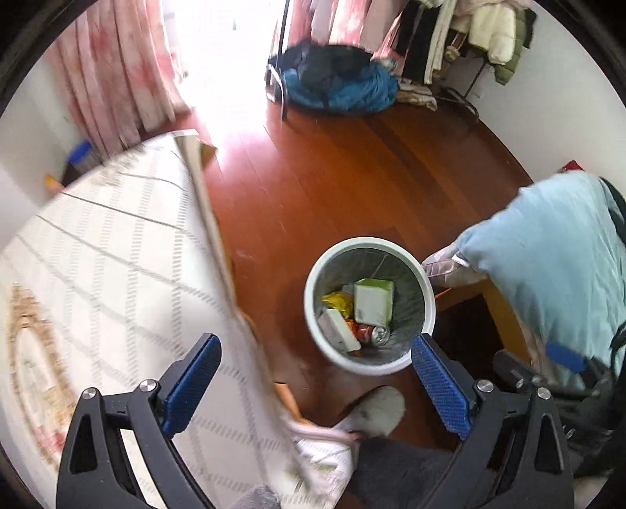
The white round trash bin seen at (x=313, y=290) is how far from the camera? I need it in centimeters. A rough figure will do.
40 centimeters.

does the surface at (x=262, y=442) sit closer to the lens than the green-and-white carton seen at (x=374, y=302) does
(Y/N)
Y.

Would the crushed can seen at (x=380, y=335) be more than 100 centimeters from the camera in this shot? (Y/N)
N.

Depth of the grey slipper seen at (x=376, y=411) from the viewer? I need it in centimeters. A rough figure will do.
51 centimeters.

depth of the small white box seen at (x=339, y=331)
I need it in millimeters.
506 millimeters.

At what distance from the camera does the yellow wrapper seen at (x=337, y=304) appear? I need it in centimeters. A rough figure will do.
57 centimeters.

